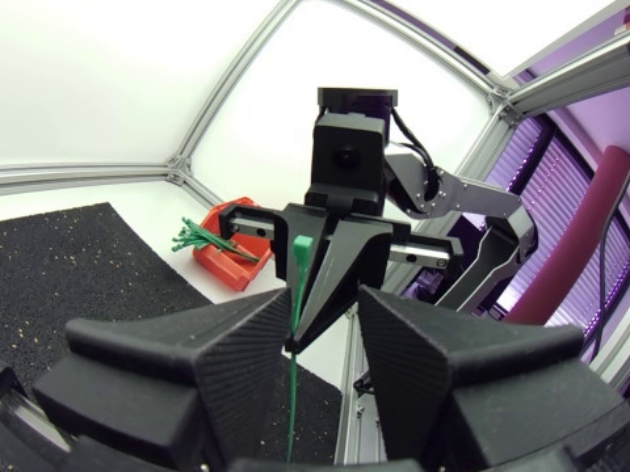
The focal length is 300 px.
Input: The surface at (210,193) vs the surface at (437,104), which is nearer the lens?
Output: the surface at (437,104)
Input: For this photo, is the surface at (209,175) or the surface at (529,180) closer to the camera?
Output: the surface at (209,175)
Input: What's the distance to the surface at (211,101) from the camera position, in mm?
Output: 790 mm
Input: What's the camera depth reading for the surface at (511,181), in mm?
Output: 2143 mm
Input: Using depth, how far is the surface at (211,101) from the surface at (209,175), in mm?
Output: 227 mm
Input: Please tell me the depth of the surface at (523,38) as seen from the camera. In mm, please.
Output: 410 mm
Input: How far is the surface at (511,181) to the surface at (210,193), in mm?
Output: 2410 mm
